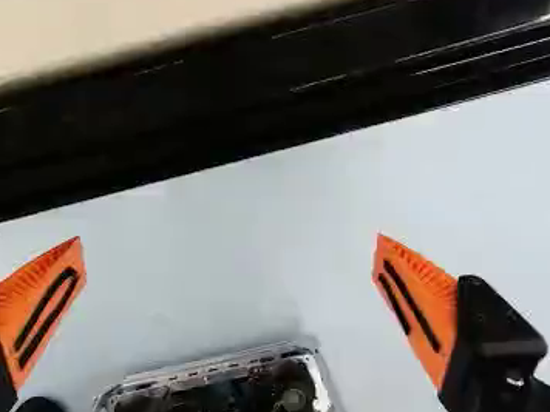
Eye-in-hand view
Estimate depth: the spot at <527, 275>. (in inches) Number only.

41.9

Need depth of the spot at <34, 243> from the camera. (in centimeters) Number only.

86.9

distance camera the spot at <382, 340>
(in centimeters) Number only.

104.4

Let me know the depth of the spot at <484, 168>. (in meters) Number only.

0.988

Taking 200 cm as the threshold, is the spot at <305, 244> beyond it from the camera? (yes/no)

no

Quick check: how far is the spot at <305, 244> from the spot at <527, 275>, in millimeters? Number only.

583

